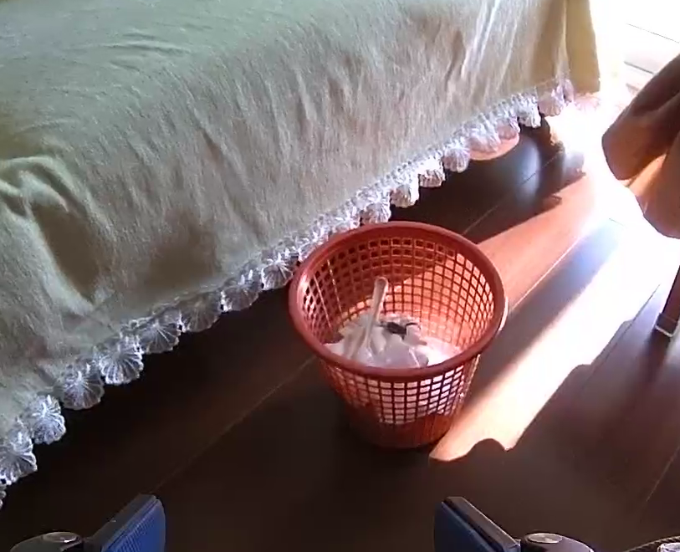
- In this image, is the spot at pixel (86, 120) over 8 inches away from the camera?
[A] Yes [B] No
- A
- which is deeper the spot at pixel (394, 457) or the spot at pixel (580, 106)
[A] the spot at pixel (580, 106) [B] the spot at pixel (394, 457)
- A
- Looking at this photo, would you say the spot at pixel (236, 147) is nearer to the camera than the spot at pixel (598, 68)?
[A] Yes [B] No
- A
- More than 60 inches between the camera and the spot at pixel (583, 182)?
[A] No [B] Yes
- A
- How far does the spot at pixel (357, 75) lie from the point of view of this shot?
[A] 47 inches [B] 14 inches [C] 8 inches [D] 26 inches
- D
